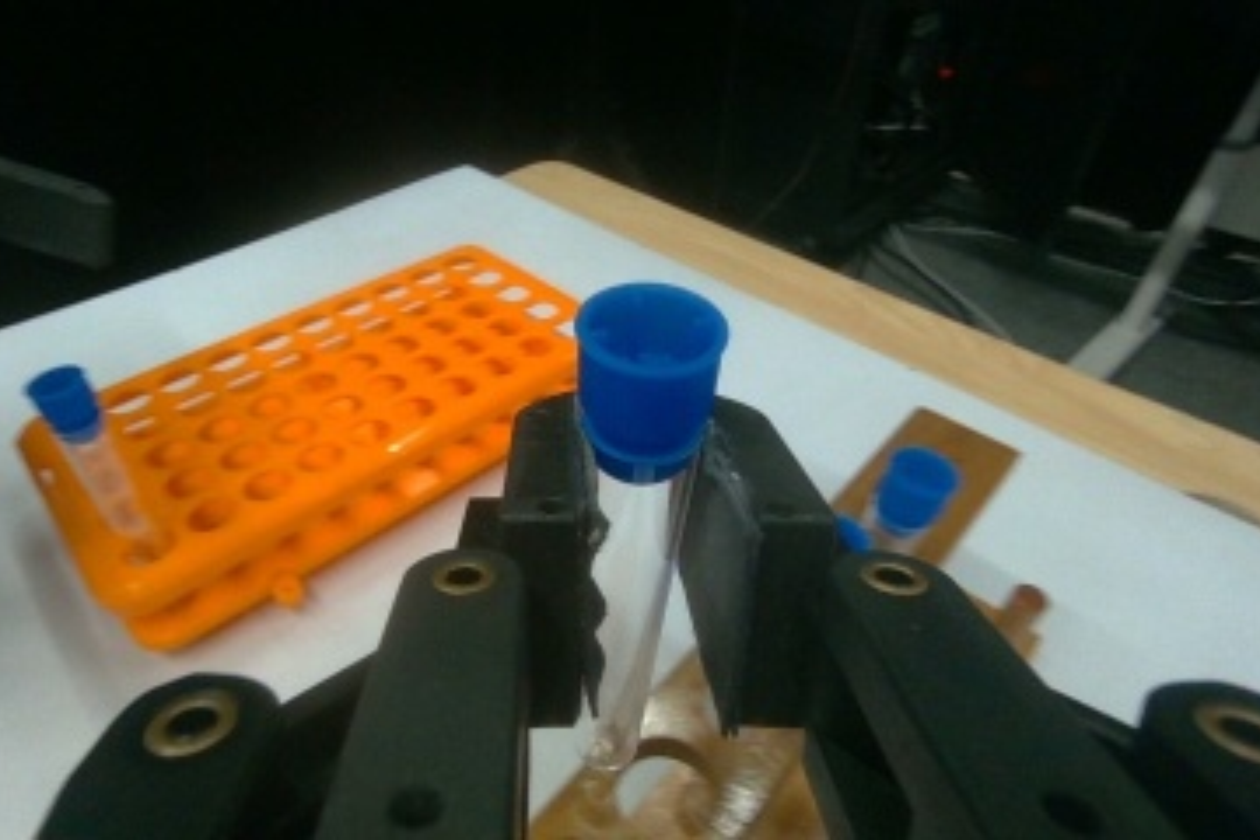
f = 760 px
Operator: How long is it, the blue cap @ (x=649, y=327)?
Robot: 2.0 cm.
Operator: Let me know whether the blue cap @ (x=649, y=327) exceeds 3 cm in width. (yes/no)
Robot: No.
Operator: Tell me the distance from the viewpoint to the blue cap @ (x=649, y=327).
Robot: 7.7 cm.
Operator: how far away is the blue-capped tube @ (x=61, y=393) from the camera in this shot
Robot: 21.3 cm.
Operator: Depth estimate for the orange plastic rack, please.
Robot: 31.6 cm.
